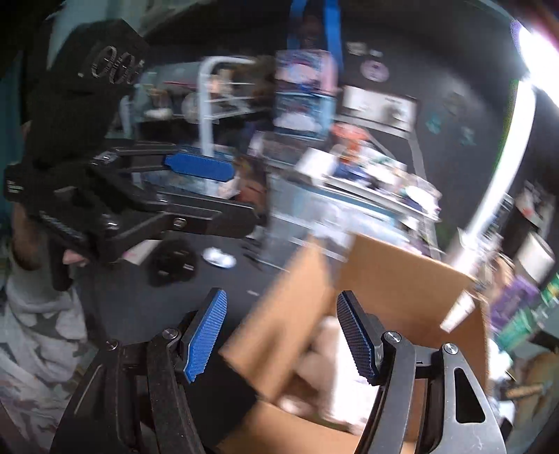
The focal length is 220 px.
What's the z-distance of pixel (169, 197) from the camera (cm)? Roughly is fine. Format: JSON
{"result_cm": 10}
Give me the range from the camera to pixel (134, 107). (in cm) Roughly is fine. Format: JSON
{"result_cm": 40}
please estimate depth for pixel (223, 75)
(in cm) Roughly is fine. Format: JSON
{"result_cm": 30}
